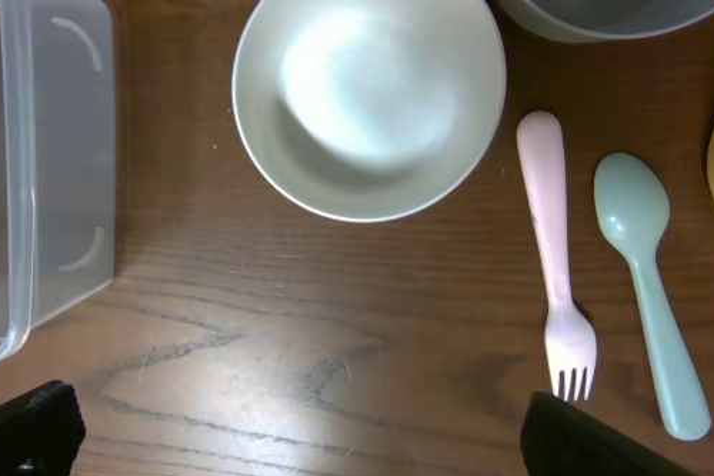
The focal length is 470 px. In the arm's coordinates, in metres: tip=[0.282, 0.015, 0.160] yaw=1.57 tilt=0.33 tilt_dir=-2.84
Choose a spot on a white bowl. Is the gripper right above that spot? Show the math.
White bowl: pixel (370, 76)
Spot straight below the gripper: (326, 282)
Error right in the image ≈ 0.022 m
Error up in the image ≈ 0.111 m
Image right, in the arm's axes = (cos(yaw), sin(yaw)) = (cos(1.57), sin(1.57)) = (0.001, 1.000)
Image up, in the arm's axes = (-sin(yaw), cos(yaw)) = (-1.000, 0.001)
Move = error right * image right + error up * image up = 0.022 * (0.001, 1.000) + 0.111 * (-1.000, 0.001) = (-0.111, 0.022) m
New position = tip + move = (0.282, 0.015) + (-0.111, 0.022) = (0.171, 0.037) m
Distance to move = sqrt((-0.111)^2 + 0.022^2) = 0.113 m
Lined up (within 0.02 m)? 0.113 >= 0.02, so no
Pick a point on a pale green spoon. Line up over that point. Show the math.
Pale green spoon: pixel (630, 195)
Spot straight below the gripper: (326, 282)
Error right in the image ≈ 0.153 m
Error up in the image ≈ 0.050 m
Image right, in the arm's axes = (cos(yaw), sin(yaw)) = (cos(1.57), sin(1.57)) = (0.001, 1.000)
Image up, in the arm's axes = (-sin(yaw), cos(yaw)) = (-1.000, 0.001)
Move = error right * image right + error up * image up = 0.153 * (0.001, 1.000) + 0.050 * (-1.000, 0.001) = (-0.050, 0.153) m
New position = tip + move = (0.282, 0.015) + (-0.050, 0.153) = (0.232, 0.168) m
Distance to move = sqrt((-0.050)^2 + 0.153^2) = 0.161 m
Lined up before moving (within 0.02 m)? 0.161 >= 0.02, so no
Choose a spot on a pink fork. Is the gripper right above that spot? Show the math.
Pink fork: pixel (570, 335)
Spot straight below the gripper: (326, 282)
Error right in the image ≈ 0.132 m
Error up in the image ≈ -0.025 m
Image right, in the arm's axes = (cos(yaw), sin(yaw)) = (cos(1.57), sin(1.57)) = (0.001, 1.000)
Image up, in the arm's axes = (-sin(yaw), cos(yaw)) = (-1.000, 0.001)
Move = error right * image right + error up * image up = 0.132 * (0.001, 1.000) + (-0.025) * (-1.000, 0.001) = (0.025, 0.132) m
New position = tip + move = (0.282, 0.015) + (0.025, 0.132) = (0.307, 0.147) m
Distance to move = sqrt(0.025^2 + 0.132^2) = 0.134 m
Lined up (within 0.02 m)? 0.134 >= 0.02, so no
